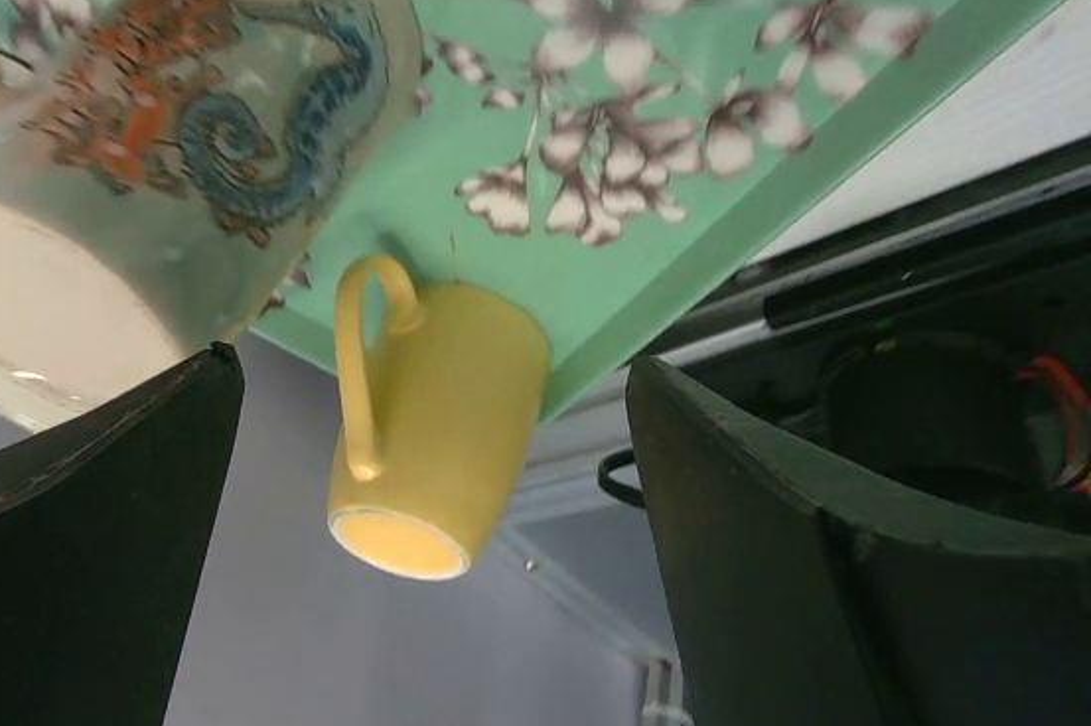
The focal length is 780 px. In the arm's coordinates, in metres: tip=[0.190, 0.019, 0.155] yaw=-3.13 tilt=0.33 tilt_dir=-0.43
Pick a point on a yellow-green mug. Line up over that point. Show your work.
Yellow-green mug: at (440, 405)
Going straight down, the gripper lands at: (571, 59)
Offset right in the picture: about -0.027 m
Offset up in the picture: about -0.122 m
Picture right, in the arm's axes = (cos(yaw), sin(yaw)) = (cos(-3.13), sin(-3.13)) = (-1.000, -0.012)
Picture up, in the arm's axes = (-sin(yaw), cos(yaw)) = (0.012, -1.000)
Move = offset right * picture right + offset up * picture up = -0.027 * (-1.000, -0.012) + (-0.122) * (0.012, -1.000) = (0.026, 0.122) m
Target = tip + move = (0.190, 0.019) + (0.026, 0.122) = (0.216, 0.141) m
Length of the move = sqrt(0.026^2 + 0.122^2) = 0.125 m
Lined up before moving (within 0.02 m)? 0.125 >= 0.02, so no
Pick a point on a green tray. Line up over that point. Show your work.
Green tray: at (624, 129)
Going straight down, the gripper lands at: (571, 59)
Offset right in the picture: about 0.020 m
Offset up in the picture: about -0.023 m
Picture right, in the arm's axes = (cos(yaw), sin(yaw)) = (cos(-3.13), sin(-3.13)) = (-1.000, -0.012)
Picture up, in the arm's axes = (-sin(yaw), cos(yaw)) = (0.012, -1.000)
Move = offset right * picture right + offset up * picture up = 0.020 * (-1.000, -0.012) + (-0.023) * (0.012, -1.000) = (-0.020, 0.023) m
Target = tip + move = (0.190, 0.019) + (-0.020, 0.023) = (0.170, 0.042) m
Length of the move = sqrt((-0.020)^2 + 0.023^2) = 0.030 m
Lined up before moving (within 0.02 m)? 0.030 >= 0.02, so no
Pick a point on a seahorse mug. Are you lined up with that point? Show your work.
Seahorse mug: at (119, 204)
Going straight down, the gripper lands at: (571, 59)
Offset right in the picture: about -0.068 m
Offset up in the picture: about 0.020 m, ignoring height (the point only appears below the landing spot because of the viewpoint)
Picture right, in the arm's axes = (cos(yaw), sin(yaw)) = (cos(-3.13), sin(-3.13)) = (-1.000, -0.012)
Picture up, in the arm's axes = (-sin(yaw), cos(yaw)) = (0.012, -1.000)
Move = offset right * picture right + offset up * picture up = -0.068 * (-1.000, -0.012) + 0.020 * (0.012, -1.000) = (0.068, -0.019) m
Target = tip + move = (0.190, 0.019) + (0.068, -0.019) = (0.258, 0.000) m
Length of the move = sqrt(0.068^2 + (-0.019)^2) = 0.071 m
Lined up (within 0.02 m)? 0.071 >= 0.02, so no
